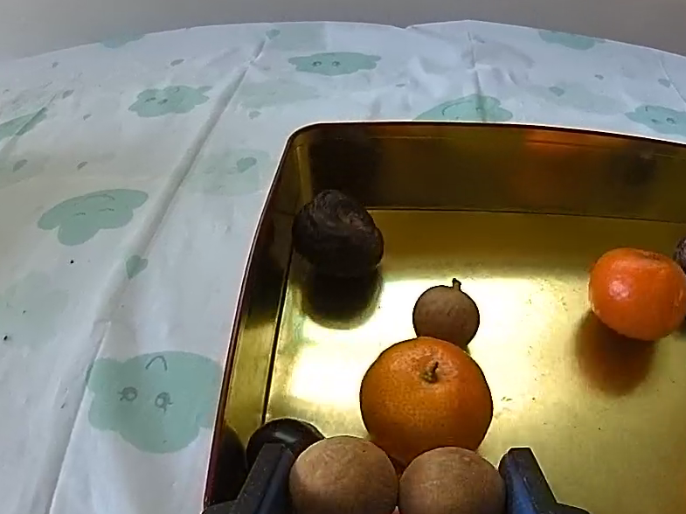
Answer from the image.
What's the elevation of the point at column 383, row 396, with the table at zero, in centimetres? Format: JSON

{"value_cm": 2.9}

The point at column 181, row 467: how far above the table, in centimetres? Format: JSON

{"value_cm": 0.0}

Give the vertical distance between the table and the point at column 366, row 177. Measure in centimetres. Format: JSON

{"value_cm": 2.1}

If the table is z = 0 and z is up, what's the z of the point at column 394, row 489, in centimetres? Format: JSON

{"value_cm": 5.9}

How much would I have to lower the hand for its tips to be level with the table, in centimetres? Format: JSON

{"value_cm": 4.3}

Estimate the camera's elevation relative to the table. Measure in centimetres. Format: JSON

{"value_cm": 16.7}

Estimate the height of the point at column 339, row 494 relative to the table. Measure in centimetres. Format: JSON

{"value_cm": 6.4}

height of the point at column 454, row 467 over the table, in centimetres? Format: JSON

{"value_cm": 6.6}

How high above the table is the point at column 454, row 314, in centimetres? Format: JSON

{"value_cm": 1.8}

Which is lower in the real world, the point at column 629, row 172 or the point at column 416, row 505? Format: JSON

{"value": "point at column 629, row 172"}

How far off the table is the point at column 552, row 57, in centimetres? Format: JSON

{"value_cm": 0.0}

